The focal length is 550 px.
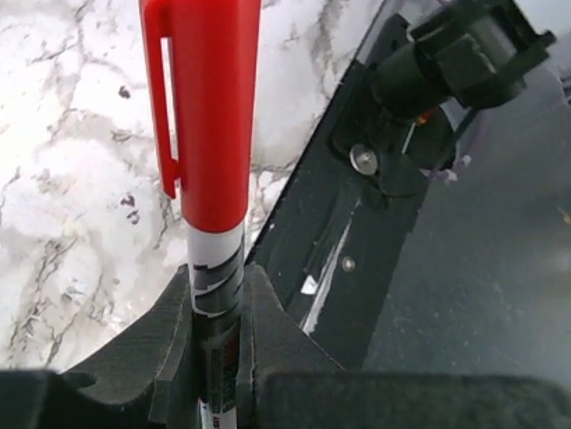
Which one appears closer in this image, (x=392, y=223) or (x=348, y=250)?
(x=348, y=250)

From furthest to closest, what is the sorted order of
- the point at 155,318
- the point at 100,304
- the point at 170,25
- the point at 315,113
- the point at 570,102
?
the point at 570,102 → the point at 315,113 → the point at 100,304 → the point at 155,318 → the point at 170,25

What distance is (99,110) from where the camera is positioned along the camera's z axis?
36.1 cm

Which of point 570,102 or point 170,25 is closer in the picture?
point 170,25

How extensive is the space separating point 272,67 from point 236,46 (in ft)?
1.34

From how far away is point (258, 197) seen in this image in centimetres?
42.0

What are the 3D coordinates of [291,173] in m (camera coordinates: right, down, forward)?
(0.005, -0.033, 0.444)

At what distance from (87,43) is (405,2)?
370 mm

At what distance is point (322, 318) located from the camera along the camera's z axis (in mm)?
423

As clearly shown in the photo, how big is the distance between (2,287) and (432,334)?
0.35 m

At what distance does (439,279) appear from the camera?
512 mm

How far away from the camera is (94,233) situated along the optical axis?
33.8 centimetres

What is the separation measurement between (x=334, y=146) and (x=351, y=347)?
0.17 metres

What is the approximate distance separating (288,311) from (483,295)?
0.23 meters

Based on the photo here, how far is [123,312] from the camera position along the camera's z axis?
33.6cm

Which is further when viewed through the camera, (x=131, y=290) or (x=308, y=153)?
(x=308, y=153)

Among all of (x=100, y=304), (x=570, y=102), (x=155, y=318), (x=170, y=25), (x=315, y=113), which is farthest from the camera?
(x=570, y=102)

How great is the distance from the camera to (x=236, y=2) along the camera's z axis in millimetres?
62

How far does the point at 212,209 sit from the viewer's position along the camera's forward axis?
0.275 feet

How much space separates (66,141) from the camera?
342 millimetres

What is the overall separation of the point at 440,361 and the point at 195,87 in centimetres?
46.6

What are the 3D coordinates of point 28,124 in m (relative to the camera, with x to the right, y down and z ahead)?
(-0.161, -0.056, 0.330)

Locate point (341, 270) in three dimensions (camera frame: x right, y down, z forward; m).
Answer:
(0.045, 0.045, 0.446)
